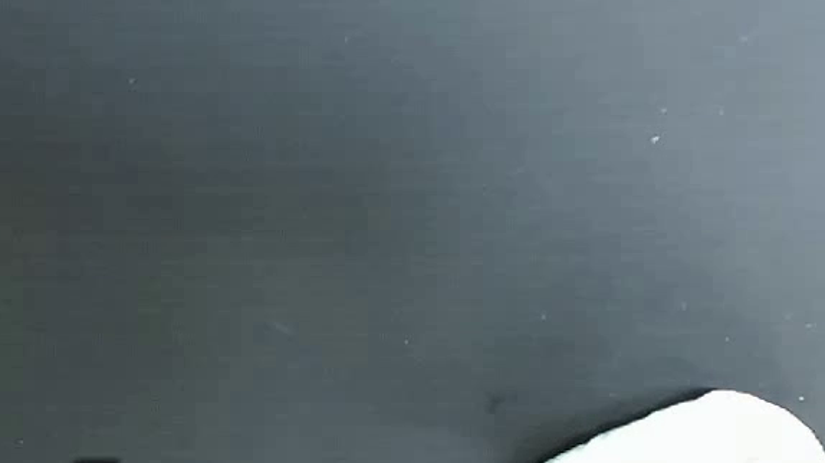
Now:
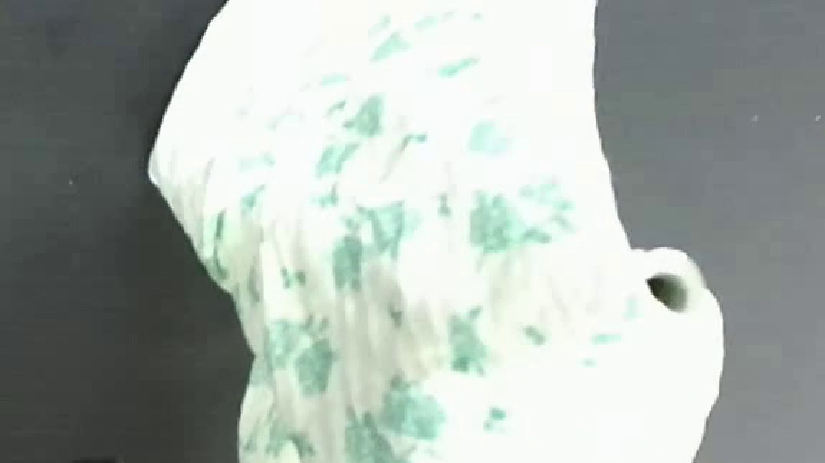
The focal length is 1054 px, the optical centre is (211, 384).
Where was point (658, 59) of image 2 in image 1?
out of view
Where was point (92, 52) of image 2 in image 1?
[511, 416]
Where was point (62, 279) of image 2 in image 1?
out of view
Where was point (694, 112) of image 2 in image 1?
out of view
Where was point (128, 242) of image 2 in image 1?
out of view
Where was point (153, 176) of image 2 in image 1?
out of view
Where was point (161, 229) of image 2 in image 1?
out of view
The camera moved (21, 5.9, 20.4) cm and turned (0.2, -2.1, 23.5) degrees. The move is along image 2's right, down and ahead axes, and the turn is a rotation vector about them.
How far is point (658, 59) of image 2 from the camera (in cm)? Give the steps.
Same point in image 1: out of view, so can't triangulate
Depth by eye ≈ 36.1 cm
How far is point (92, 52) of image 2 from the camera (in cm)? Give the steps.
Same point in image 1: (511, 416)
Lens distortion: small
With the camera's turn undone = (511, 416) rotated by (-0.2, 2.1, -23.5) degrees = (541, 288)
Parallax in x = 541 − 92 = 449 px
Pixels from centre = 541 − 211 = 330 px
Depth = (focal length × move right − pixels from centre × move ahead) ÷ parallax = (1054 × 21 − 330 × 20.4) ÷ 449 = (22134 − 6732) ÷ 449 = 15402 ÷ 449 = 34.3 cm
